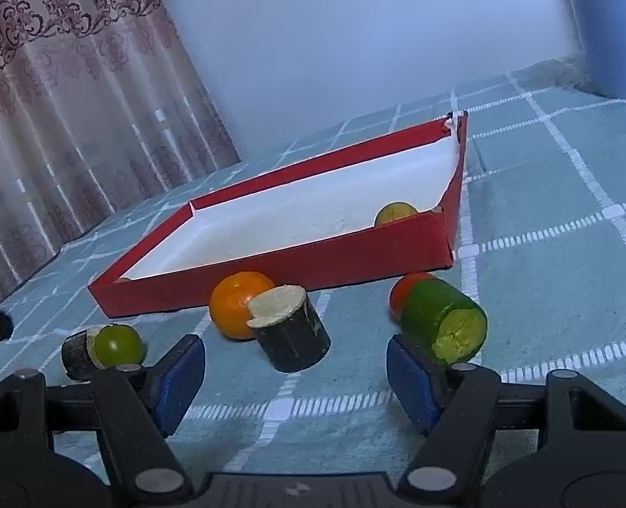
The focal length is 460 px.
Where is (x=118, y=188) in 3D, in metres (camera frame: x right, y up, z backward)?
(-0.542, 0.181, -1.211)

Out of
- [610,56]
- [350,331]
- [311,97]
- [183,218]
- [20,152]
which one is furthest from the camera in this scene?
[311,97]

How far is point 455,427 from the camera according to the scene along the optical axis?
0.071 m

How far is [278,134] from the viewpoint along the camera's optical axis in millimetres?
1419

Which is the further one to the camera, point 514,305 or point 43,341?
point 43,341

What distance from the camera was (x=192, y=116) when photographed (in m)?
1.492

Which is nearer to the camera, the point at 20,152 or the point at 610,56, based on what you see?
the point at 610,56

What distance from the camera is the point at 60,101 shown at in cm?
106.6

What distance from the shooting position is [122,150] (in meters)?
1.259

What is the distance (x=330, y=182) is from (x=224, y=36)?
42.92 inches

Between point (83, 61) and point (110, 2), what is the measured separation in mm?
255

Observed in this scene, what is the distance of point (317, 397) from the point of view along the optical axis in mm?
206

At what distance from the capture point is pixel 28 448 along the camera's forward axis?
2.24 inches

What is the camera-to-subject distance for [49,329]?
44.2cm

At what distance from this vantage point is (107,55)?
125.3 centimetres

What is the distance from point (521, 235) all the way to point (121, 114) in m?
1.318

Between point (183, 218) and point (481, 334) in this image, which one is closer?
point (481, 334)

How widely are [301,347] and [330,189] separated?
0.248 m

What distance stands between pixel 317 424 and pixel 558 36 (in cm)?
106.0

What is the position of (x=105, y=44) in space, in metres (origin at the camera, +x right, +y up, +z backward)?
(-0.646, 0.651, -1.244)

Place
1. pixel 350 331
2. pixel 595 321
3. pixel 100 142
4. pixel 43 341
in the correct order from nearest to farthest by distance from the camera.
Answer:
pixel 595 321 < pixel 350 331 < pixel 43 341 < pixel 100 142

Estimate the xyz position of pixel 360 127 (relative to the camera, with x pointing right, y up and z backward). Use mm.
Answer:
(70, 183, -657)

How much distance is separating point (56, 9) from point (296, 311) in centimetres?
131.5
